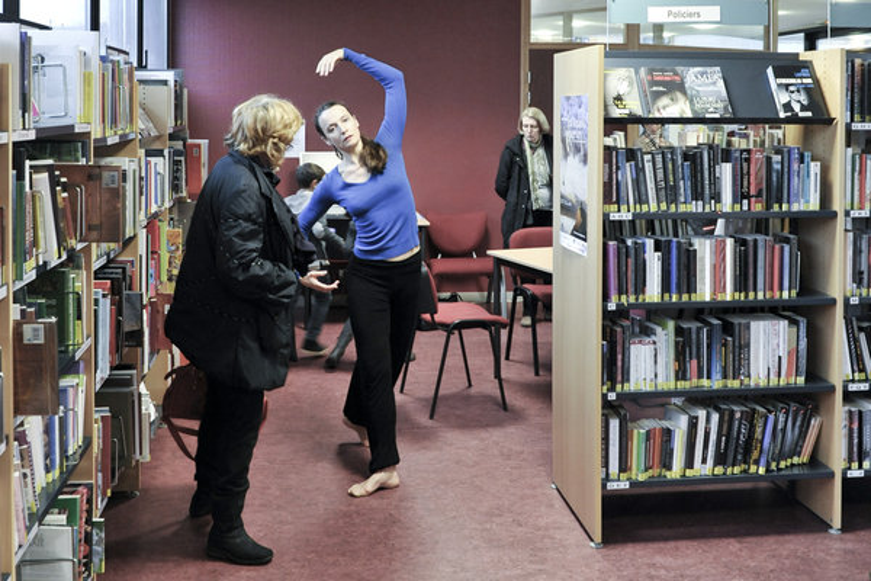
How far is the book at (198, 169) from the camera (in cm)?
715.2
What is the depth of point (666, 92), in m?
4.145
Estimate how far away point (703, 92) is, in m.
4.184
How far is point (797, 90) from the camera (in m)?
4.219
